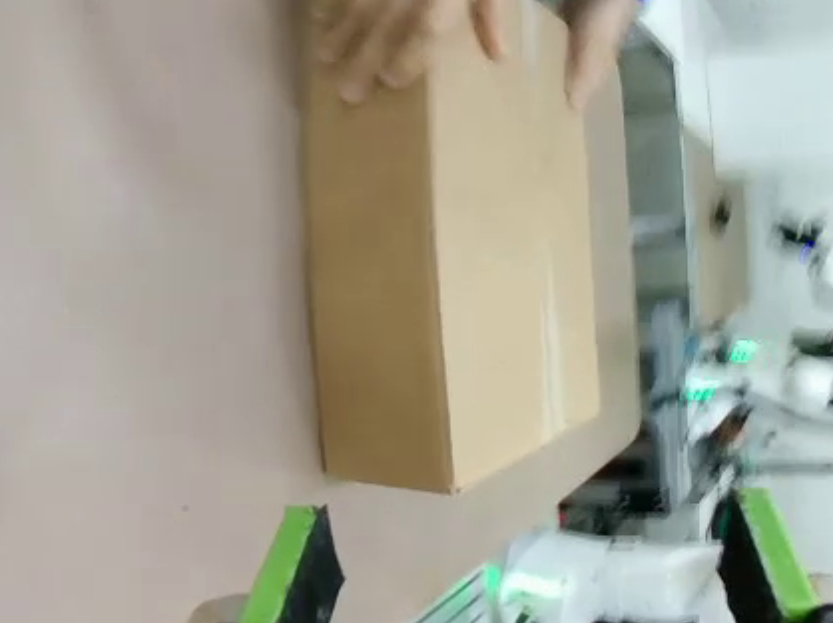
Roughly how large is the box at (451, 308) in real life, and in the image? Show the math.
Real span ~ 26.3 cm
Endpoints: (438, 48), (461, 488)
Span in the image = sqrt((461 - 438)**2 + (488 - 48)**2) = 441 px
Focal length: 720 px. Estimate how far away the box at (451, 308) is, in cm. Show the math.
Distance from the camera = focal length * real span / span in the image = 720 * 26.3 / 441 = 42.9 cm
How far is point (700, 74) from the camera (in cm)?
205.4
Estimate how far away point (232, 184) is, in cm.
40.3
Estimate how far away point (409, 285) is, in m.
0.42
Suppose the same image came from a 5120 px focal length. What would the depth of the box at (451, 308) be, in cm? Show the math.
Distance from the camera = focal length * real span / span in the image = 5120 * 26.3 / 441 = 305.3 cm
